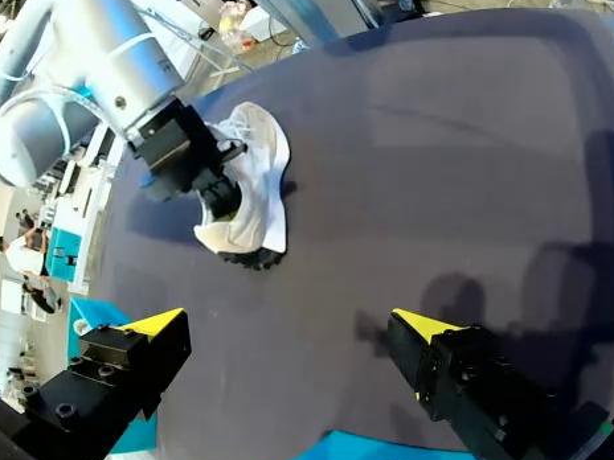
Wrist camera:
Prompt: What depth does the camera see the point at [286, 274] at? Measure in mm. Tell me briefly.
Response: Roughly 388 millimeters from the viewpoint.

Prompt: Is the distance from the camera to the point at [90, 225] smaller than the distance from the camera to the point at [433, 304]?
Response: no

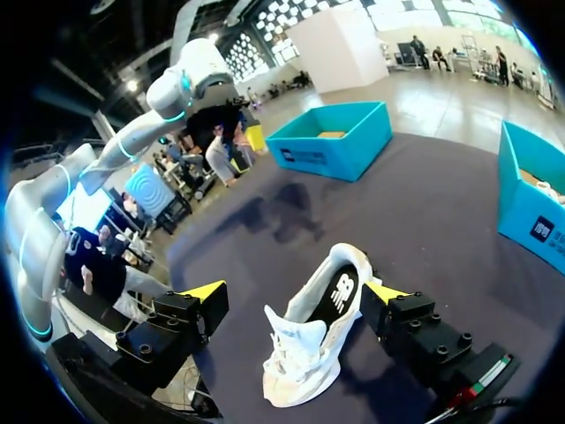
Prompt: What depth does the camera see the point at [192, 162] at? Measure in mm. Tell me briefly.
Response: Roughly 2972 millimeters from the viewpoint.

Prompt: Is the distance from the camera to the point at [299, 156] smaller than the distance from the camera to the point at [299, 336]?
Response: no

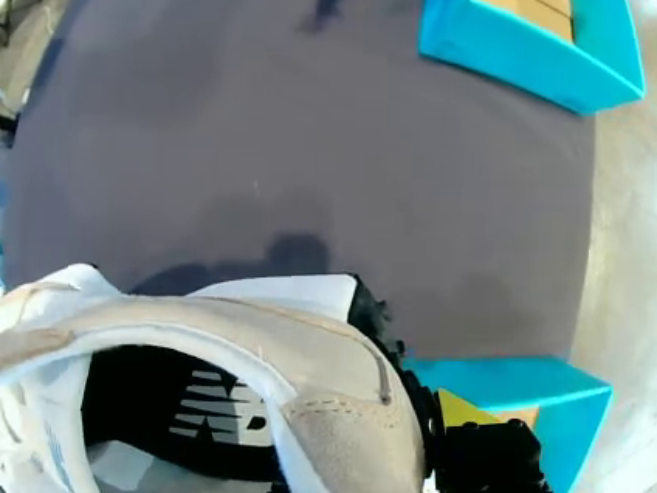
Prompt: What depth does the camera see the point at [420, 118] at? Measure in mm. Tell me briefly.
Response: Roughly 373 millimeters from the viewpoint.

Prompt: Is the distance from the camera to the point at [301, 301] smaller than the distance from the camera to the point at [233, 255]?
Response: yes

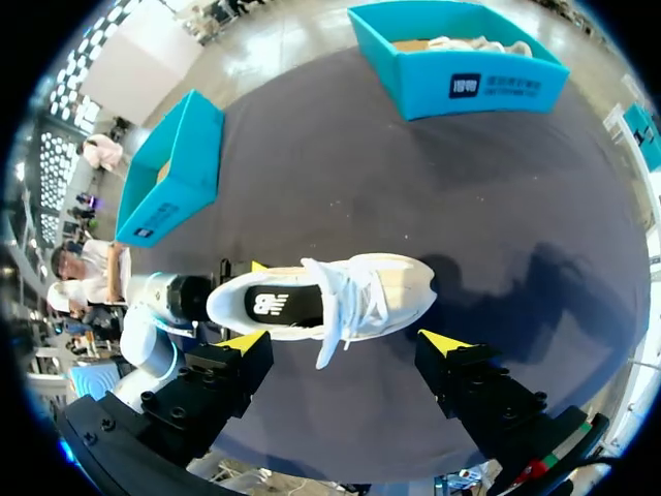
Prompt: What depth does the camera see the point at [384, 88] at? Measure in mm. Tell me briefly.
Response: Roughly 329 millimeters from the viewpoint.

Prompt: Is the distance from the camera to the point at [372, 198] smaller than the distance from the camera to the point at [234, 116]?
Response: yes

